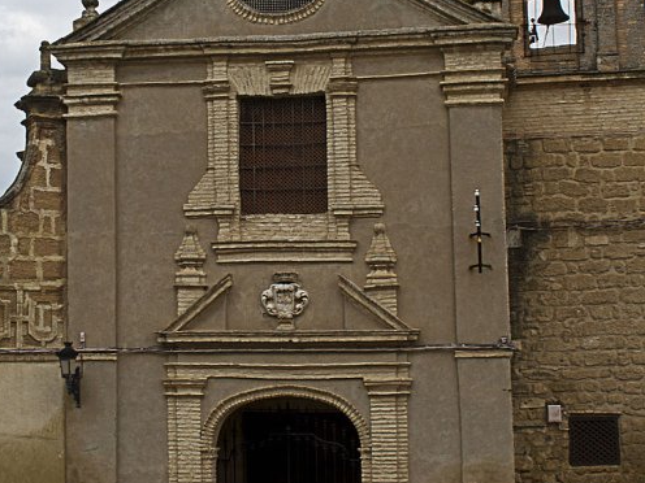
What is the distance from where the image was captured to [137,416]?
16.5 m

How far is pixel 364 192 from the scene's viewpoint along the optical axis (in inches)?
650

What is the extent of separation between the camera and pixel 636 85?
60.7ft

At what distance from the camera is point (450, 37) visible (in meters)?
16.4

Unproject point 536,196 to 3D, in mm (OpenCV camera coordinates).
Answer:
(2715, -581, 18397)

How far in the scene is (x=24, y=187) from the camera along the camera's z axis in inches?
662

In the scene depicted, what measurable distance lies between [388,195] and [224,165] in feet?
6.35

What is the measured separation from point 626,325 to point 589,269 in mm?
819

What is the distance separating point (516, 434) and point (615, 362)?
59.8 inches

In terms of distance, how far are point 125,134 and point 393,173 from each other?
3214 mm

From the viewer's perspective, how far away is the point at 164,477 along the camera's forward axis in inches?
644

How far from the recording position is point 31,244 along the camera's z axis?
16.7 metres

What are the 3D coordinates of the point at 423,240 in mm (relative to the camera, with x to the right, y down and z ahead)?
(1146, -13, 16440)

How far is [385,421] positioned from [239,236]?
8.75 ft

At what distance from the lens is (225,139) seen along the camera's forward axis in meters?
16.6

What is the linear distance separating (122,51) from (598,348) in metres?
6.99

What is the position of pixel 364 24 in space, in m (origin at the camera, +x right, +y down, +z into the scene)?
(0.49, -2.56, 16.65)

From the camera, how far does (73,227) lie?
16667mm

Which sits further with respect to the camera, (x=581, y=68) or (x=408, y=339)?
(x=581, y=68)
